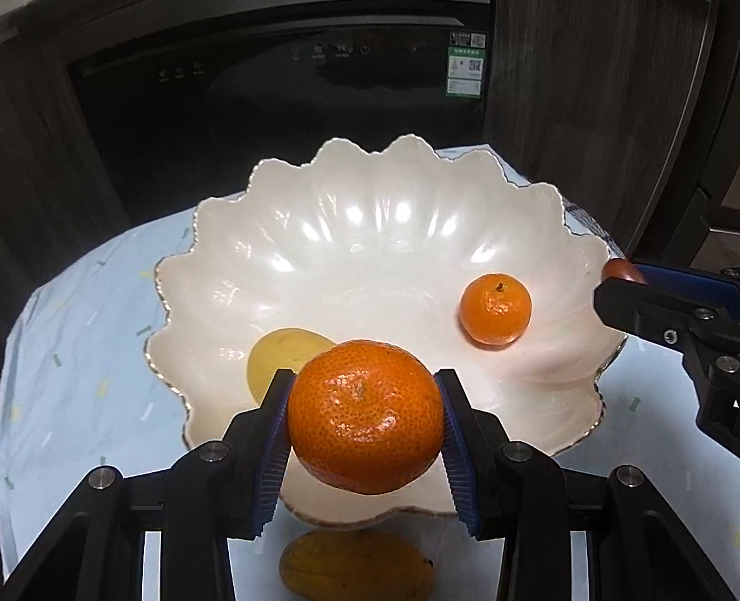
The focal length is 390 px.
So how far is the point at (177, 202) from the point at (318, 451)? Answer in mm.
Close to 604 mm.
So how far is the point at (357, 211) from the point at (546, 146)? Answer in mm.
Close to 324 mm.
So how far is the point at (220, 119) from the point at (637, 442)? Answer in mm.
Close to 568 mm.
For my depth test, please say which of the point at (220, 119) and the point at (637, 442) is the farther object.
The point at (220, 119) lies farther out.
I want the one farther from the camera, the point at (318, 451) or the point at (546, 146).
I'd go with the point at (546, 146).
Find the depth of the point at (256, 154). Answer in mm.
Looks like 504 mm.
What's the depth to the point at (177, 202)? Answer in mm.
Roughly 575 mm from the viewpoint.
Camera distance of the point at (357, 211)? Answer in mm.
Its depth is about 311 mm.
